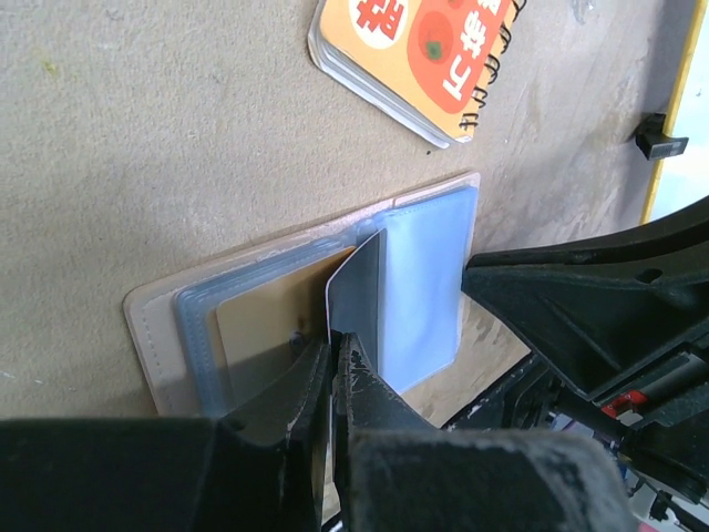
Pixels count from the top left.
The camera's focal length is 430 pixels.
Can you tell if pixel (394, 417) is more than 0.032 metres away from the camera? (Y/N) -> Y.
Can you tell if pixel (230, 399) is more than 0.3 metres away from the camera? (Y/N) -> N.
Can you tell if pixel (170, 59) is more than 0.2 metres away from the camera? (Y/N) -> N.
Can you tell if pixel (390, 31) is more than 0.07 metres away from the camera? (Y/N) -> Y.
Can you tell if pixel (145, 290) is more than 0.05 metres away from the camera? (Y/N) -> Y.
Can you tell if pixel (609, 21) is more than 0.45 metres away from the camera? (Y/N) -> N.
